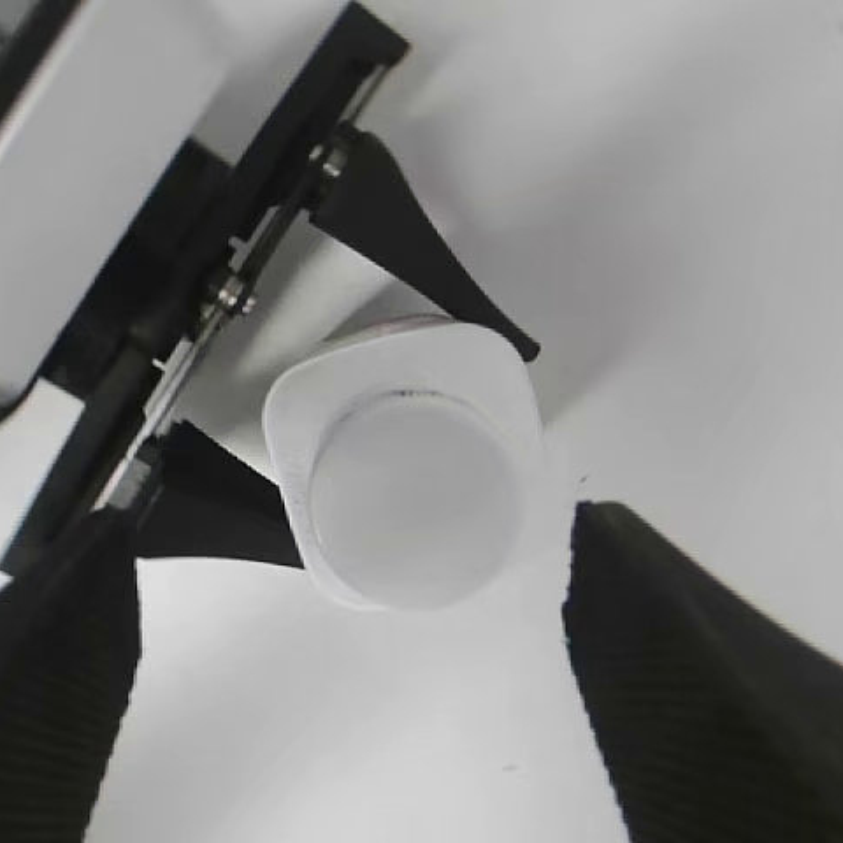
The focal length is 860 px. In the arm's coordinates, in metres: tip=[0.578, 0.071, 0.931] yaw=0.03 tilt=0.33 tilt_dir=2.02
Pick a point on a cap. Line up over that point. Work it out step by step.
Cap: pixel (413, 497)
Spot straight below the gripper: (378, 509)
Error right in the picture: about 0.006 m
Error up in the picture: about 0.002 m
Picture right, in the arm's axes = (cos(yaw), sin(yaw)) = (cos(0.03), sin(0.03)) = (1.000, 0.030)
Picture up, in the arm's axes = (-sin(yaw), cos(yaw)) = (-0.030, 1.000)
Move = error right * picture right + error up * picture up = 0.006 * (1.000, 0.030) + 0.002 * (-0.030, 1.000) = (0.006, 0.002) m
New position = tip + move = (0.578, 0.071) + (0.006, 0.002) = (0.584, 0.073) m
Distance to move = sqrt(0.006^2 + 0.002^2) = 0.006 m
Lined up already (within 0.02 m)? 0.006 < 0.02, so yes
